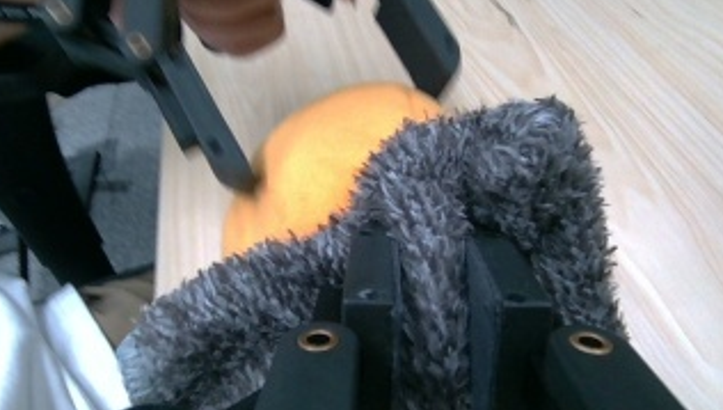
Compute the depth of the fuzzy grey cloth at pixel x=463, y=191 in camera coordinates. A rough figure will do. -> Roughly 0.10 m.
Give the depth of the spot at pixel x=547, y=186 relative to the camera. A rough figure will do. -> 0.09 m or so.
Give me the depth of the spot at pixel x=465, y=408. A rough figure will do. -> It's roughly 0.09 m from the lens.
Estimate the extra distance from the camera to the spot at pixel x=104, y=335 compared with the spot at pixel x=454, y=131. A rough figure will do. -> 0.22 m.
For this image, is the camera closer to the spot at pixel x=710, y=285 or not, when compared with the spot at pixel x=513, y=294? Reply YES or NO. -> NO.
